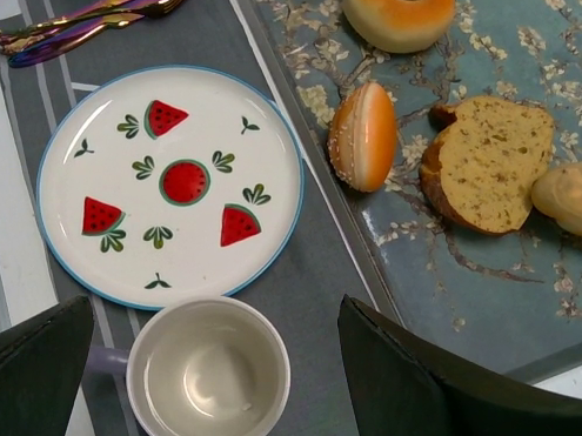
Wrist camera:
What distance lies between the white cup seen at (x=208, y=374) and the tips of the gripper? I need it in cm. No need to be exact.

18

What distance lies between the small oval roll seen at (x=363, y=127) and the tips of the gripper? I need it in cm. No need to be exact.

23

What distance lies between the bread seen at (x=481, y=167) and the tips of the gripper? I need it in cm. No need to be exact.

28

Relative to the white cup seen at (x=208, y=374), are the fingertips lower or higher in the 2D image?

higher

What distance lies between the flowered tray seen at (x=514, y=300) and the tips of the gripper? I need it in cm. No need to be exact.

28

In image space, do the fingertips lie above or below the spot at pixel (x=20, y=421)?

above

